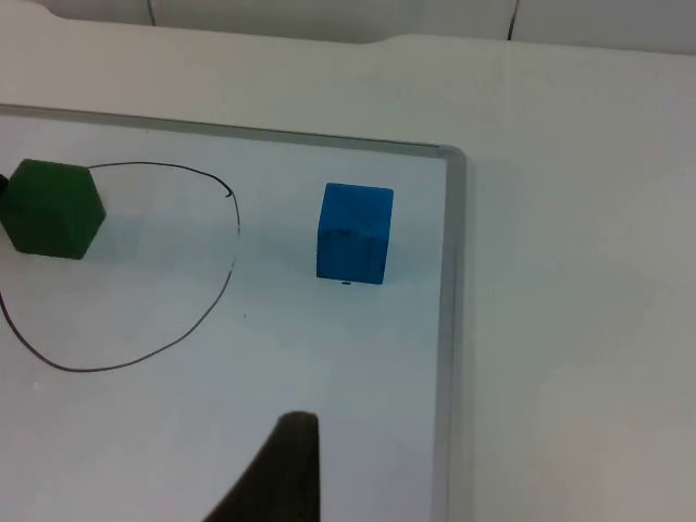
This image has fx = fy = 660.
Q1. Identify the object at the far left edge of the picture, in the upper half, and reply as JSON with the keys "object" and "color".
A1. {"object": "cube", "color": "green"}

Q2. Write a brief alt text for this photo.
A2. Two colored cubes on a whiteboard with a hand-drawn loop

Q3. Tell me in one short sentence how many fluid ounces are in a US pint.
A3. There are 16 US fluid ounces in a US pint.

Q4. How far does the solid blue cube at (355,233) lie from the point of view of this shot? Roughly is fine.
A4. about 44 centimetres

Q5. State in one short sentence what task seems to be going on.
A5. A robot or hand-held gripper seems to be moving blocks around on a whiteboard with a loop drawn on it.

